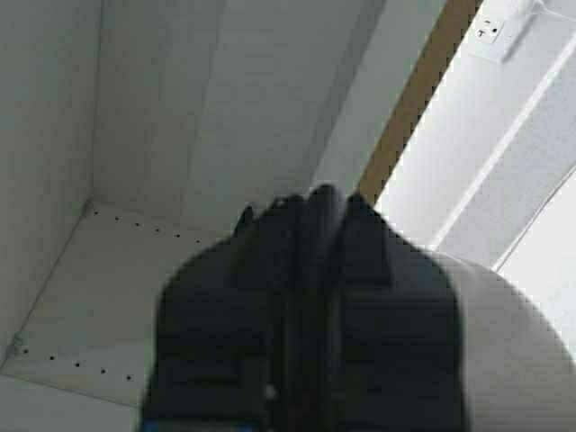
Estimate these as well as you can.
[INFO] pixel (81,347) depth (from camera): 74.4 centimeters
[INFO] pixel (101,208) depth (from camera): 89.3 centimeters
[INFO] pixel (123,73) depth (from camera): 73.6 centimeters
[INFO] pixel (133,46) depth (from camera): 70.5 centimeters
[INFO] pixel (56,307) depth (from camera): 76.2 centimeters
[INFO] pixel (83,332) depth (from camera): 75.6 centimeters
